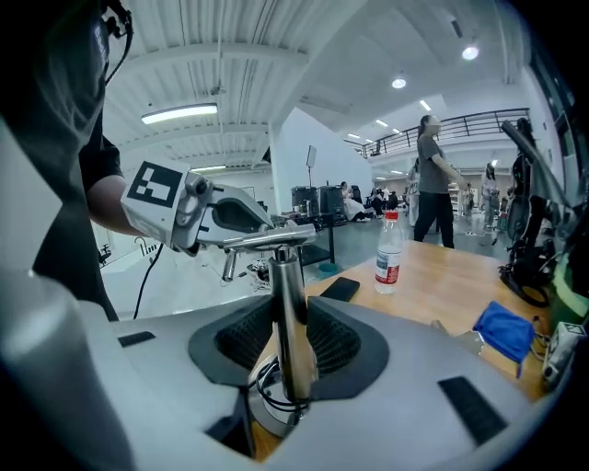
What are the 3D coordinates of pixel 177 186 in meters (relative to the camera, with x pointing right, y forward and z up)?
(-0.132, 0.126, 0.052)

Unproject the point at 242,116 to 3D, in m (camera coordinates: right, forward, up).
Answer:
(-1.023, 2.236, 2.338)

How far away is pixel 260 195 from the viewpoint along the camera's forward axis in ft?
15.43

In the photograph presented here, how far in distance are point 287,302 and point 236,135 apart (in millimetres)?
4049

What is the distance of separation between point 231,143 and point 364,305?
4.44 m

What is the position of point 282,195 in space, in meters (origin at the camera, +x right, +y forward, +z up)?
(-0.221, 2.953, 0.792)

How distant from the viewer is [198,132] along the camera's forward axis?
2278 mm

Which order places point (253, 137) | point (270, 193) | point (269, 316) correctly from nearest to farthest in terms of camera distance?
point (269, 316), point (253, 137), point (270, 193)

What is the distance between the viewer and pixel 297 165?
3.02 m

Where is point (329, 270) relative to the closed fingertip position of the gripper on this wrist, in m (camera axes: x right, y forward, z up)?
(0.424, 1.451, -0.403)

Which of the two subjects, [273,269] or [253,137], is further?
[253,137]

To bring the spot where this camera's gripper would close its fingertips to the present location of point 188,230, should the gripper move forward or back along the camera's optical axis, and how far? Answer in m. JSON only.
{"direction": "forward", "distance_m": 0.042}

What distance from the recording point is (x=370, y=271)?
464 millimetres

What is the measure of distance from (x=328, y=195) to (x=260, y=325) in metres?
3.50

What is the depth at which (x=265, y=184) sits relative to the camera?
186.29 inches

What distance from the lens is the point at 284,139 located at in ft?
9.06

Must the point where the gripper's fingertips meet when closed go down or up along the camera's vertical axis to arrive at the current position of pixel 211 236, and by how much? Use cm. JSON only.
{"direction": "up", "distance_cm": 4.7}

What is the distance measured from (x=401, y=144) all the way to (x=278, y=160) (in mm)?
4934

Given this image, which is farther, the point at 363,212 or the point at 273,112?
the point at 363,212

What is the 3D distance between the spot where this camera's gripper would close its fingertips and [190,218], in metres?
0.14

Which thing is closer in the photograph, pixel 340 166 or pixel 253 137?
pixel 253 137

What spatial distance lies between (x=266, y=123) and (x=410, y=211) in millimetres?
3886

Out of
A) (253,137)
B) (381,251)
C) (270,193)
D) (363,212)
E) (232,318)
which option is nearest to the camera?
(232,318)

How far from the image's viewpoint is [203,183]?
0.15 meters

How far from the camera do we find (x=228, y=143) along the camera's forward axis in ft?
10.62

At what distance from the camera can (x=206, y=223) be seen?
0.531 ft

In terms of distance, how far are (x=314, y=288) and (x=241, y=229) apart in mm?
327
